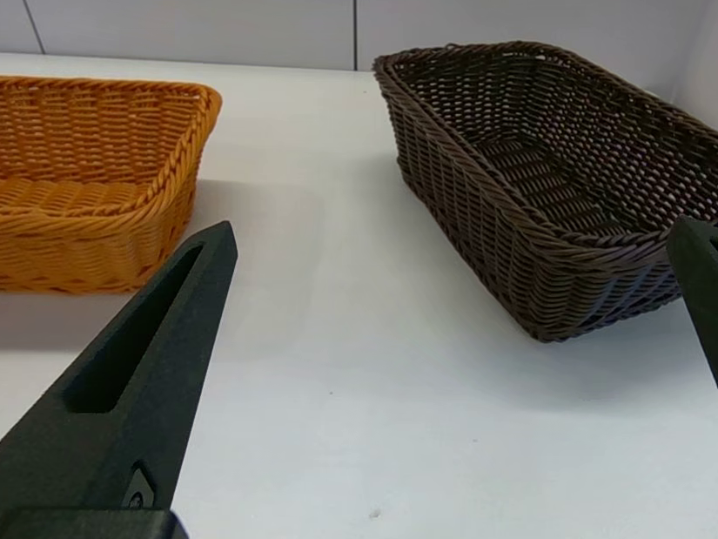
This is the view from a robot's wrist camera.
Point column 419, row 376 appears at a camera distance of 34.2 centimetres.
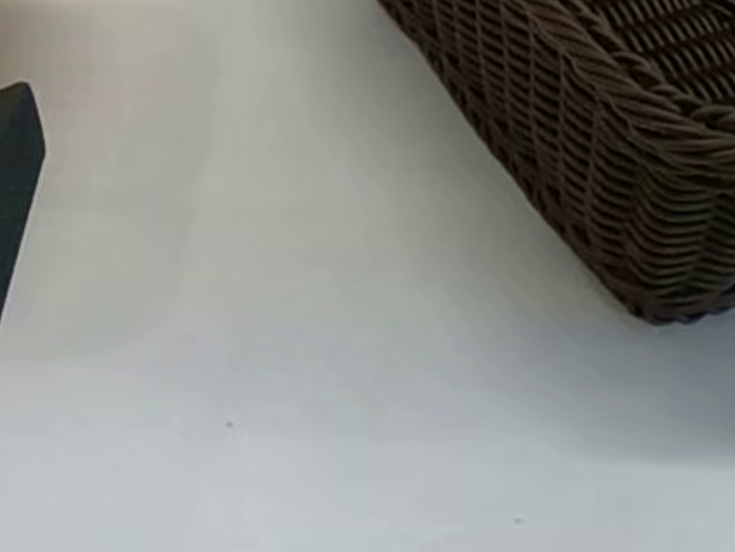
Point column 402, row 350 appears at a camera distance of 35.9 centimetres.
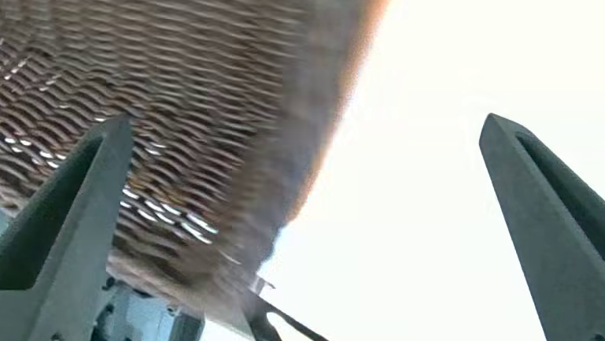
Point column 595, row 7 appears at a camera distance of 29.3 centimetres.
